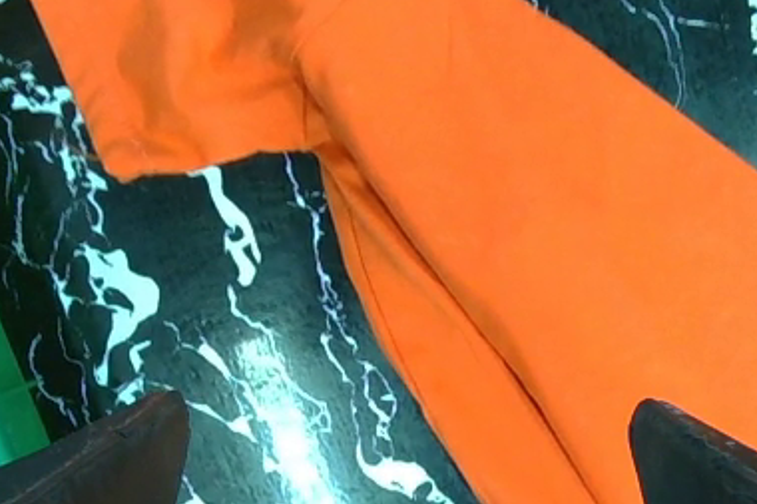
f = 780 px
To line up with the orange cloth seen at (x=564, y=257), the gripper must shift right.
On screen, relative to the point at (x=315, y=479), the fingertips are higher.
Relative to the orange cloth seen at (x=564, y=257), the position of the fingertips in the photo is lower.
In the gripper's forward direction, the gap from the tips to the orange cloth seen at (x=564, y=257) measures 133 mm.
